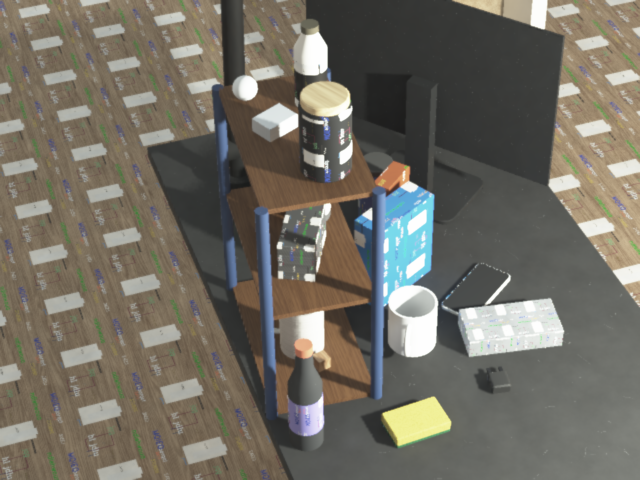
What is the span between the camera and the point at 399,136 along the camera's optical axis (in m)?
3.328

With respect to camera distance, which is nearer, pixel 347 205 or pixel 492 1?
pixel 347 205

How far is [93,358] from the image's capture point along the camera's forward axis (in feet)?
12.834

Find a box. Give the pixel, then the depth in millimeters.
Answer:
(274, 122), 2530 millimeters

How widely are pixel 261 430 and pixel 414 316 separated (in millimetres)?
964

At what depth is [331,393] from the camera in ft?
8.969

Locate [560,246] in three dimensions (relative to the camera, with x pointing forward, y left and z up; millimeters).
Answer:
(3043, -482, -13)

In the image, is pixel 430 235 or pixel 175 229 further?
pixel 175 229

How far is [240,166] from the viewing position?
315.2cm

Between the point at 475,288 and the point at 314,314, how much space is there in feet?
1.232

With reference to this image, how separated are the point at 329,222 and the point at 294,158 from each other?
0.264 metres

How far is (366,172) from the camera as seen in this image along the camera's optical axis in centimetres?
246.9

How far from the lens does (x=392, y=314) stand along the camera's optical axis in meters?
2.774

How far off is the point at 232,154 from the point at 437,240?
1.493ft

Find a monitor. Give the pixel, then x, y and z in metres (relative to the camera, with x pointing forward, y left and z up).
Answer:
(447,87), at (2.987, -0.251, 0.300)

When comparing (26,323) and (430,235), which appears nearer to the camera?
(430,235)

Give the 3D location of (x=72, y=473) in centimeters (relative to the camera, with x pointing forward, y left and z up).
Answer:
(362.0, 59.0, -55.6)

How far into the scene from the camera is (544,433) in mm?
2666

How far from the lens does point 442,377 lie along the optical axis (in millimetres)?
2773
